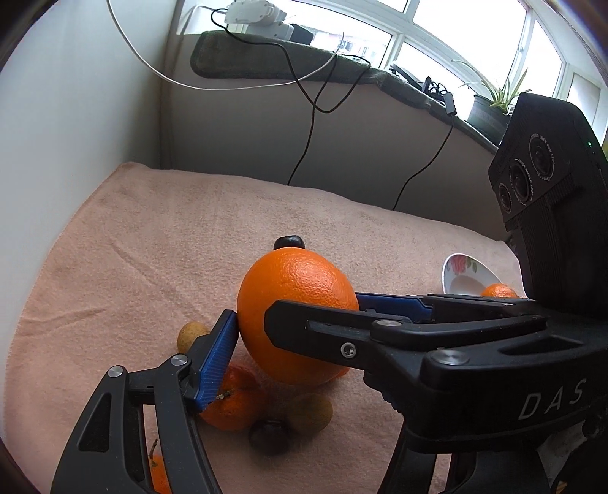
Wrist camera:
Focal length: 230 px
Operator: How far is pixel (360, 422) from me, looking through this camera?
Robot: Looks like 4.9 inches.
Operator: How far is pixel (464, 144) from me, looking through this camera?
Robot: Looks like 15.2 inches.
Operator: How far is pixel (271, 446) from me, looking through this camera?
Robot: Looks like 3.6 inches.
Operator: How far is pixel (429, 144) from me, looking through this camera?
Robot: Looks like 15.2 inches.
